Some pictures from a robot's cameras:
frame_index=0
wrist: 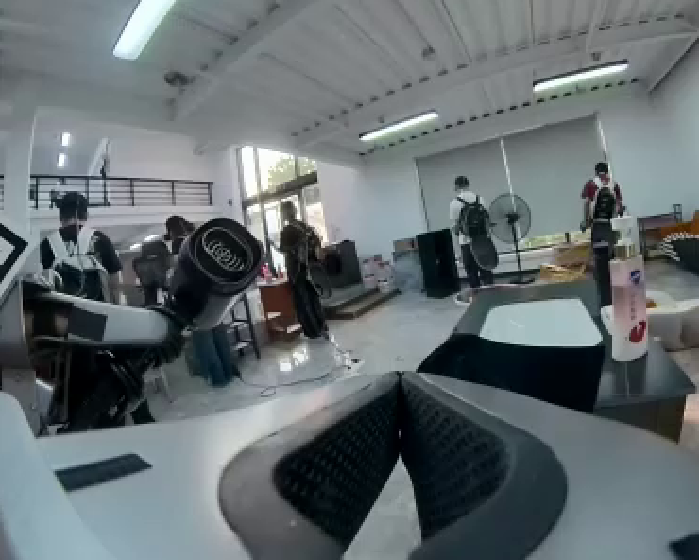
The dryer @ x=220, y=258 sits 0.25 metres from the camera.
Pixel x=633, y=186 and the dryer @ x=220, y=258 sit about 5.46 metres from each other.
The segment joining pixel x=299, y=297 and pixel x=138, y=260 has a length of 1.94 metres.
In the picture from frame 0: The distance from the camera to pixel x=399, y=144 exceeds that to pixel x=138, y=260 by 2.01 metres.
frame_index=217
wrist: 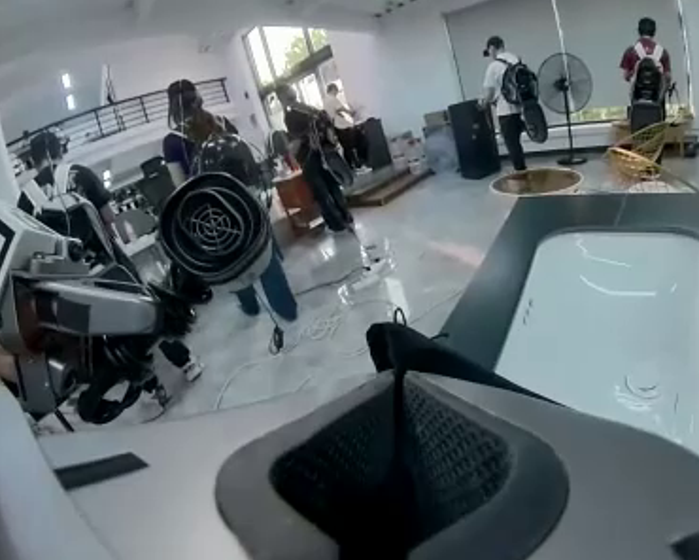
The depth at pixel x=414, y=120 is 4.49 metres.
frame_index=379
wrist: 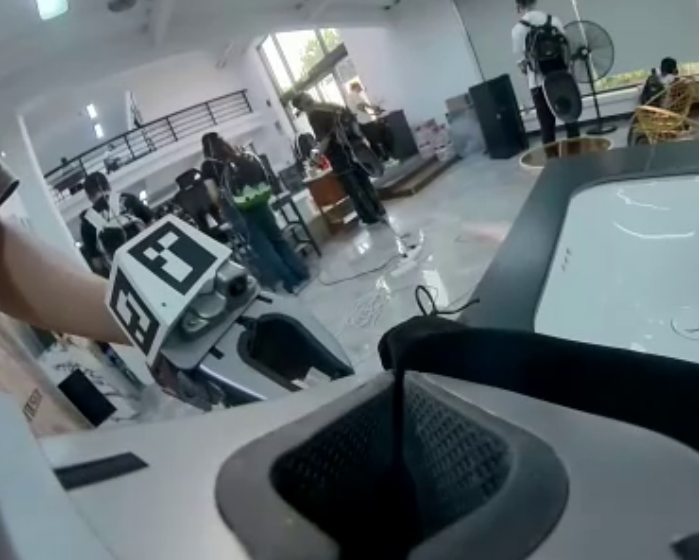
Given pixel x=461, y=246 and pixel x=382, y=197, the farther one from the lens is pixel x=382, y=197.
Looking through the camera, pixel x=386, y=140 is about 4.66 metres away.
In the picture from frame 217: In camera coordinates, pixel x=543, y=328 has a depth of 0.31 metres.
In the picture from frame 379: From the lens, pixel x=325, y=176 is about 3.22 metres away.
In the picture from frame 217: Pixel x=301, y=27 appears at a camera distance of 3.03 metres.
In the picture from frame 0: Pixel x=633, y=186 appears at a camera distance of 2.97 metres.
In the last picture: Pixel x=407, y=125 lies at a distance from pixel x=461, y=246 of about 3.69 metres.
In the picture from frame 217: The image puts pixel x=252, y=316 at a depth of 2.27 metres.
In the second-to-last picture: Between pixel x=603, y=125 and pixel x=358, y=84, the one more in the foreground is pixel x=603, y=125.
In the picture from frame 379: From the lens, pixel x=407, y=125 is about 4.60 metres away.
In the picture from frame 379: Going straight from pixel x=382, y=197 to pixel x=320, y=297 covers 2.19 metres.
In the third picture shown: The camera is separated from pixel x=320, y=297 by 2.35 metres.
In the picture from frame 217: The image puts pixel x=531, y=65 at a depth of 2.85 metres.
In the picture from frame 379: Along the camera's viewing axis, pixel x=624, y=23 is 1.65 metres out.
